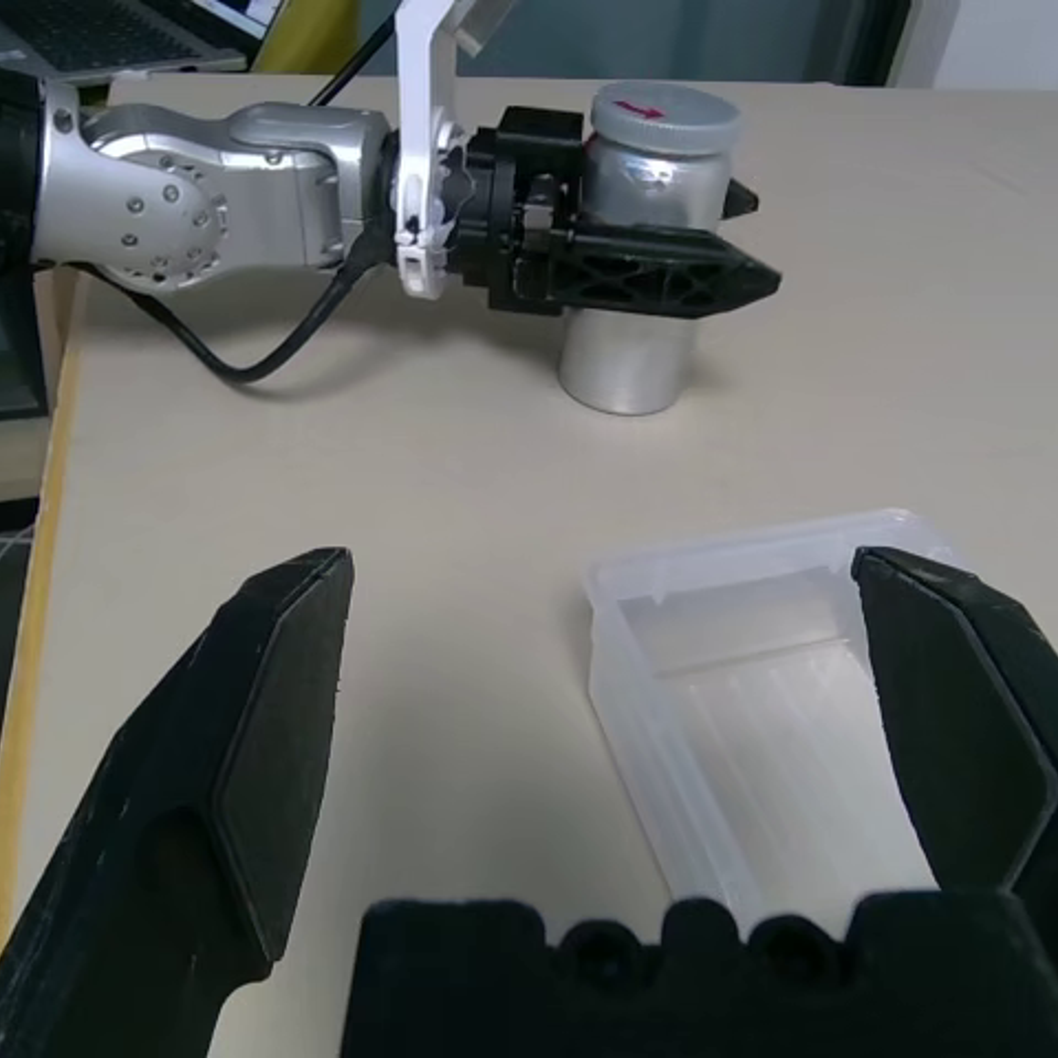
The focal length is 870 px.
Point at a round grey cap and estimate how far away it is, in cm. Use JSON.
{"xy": [646, 115], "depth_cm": 27.8}
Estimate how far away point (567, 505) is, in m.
0.29
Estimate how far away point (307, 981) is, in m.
0.16
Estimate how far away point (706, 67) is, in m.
1.56
